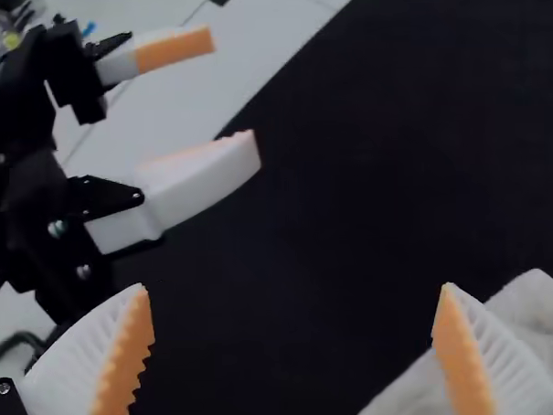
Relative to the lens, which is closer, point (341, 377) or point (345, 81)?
point (341, 377)

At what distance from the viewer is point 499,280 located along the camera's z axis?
0.202m

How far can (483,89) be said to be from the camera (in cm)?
25.0

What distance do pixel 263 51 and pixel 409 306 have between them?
237 mm

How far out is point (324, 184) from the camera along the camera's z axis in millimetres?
282

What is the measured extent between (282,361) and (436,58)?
195 millimetres

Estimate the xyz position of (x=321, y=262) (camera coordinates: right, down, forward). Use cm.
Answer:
(2.3, 2.9, 26.1)

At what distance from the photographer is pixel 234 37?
16.41 inches

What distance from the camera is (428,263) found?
0.225 meters

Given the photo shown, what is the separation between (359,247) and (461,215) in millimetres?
55

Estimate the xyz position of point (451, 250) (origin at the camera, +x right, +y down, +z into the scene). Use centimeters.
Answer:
(8.1, 2.0, 22.1)

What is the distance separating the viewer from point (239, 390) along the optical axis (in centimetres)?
25.9

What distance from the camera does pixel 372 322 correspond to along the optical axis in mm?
228

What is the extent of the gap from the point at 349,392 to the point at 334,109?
0.555ft

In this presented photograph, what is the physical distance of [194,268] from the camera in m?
0.316

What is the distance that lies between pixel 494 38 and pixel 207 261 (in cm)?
22.6

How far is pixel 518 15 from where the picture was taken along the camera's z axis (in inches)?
10.12

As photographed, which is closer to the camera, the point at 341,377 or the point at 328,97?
the point at 341,377

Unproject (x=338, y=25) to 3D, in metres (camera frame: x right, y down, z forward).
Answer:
(0.045, -0.134, 0.345)

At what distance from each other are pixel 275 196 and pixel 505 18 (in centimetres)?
18.5
